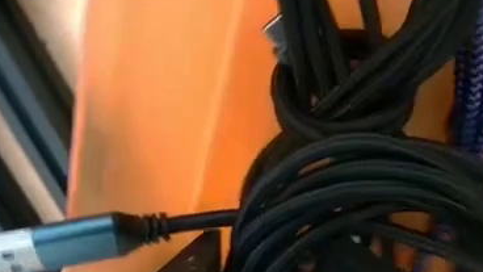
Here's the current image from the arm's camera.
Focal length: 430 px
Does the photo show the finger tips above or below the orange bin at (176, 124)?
Below.
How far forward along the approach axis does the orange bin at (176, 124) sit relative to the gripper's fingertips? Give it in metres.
0.042 metres.
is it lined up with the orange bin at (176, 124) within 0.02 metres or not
No.
